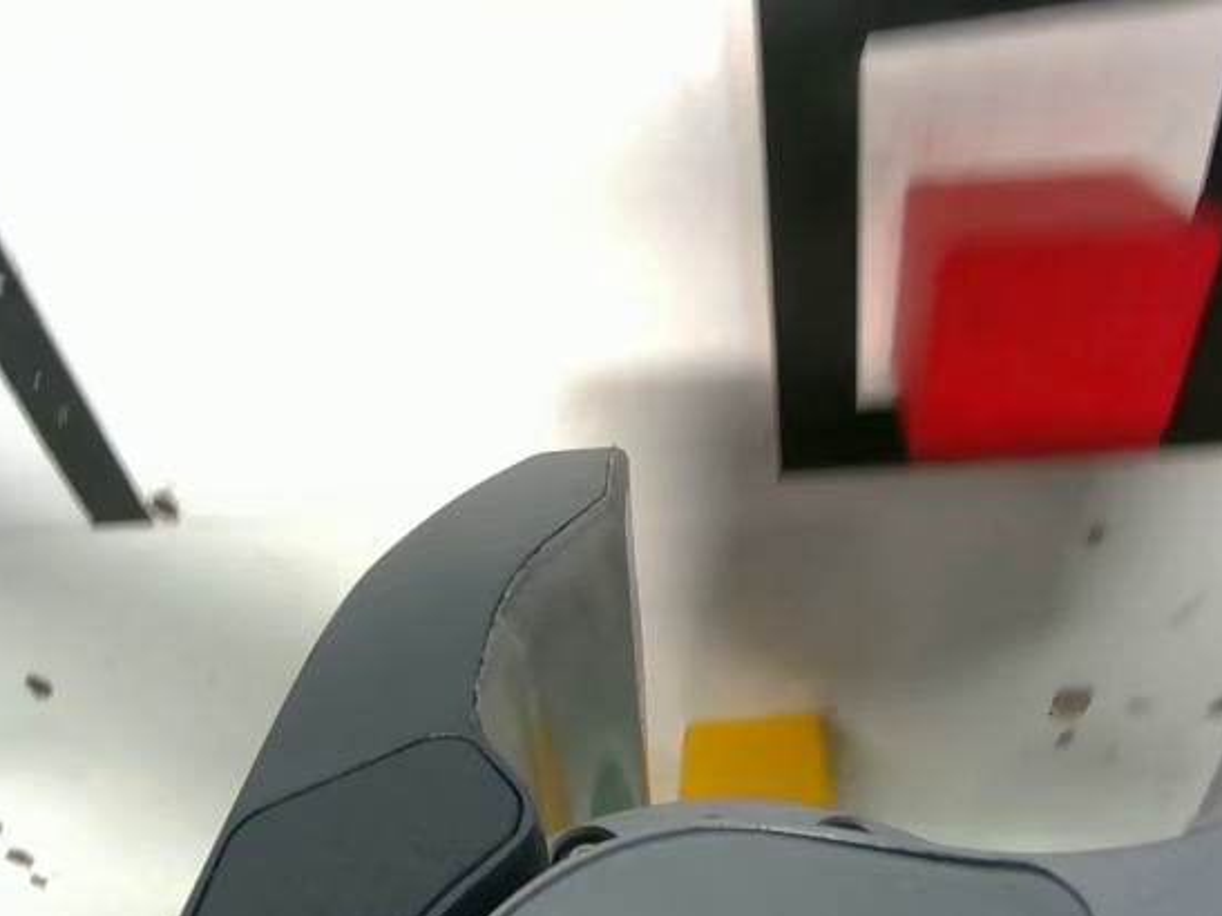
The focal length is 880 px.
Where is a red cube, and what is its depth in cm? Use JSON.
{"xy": [1053, 296], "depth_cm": 13.6}
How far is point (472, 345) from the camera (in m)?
0.20
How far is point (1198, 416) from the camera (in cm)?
18.5
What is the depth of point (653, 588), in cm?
23.1
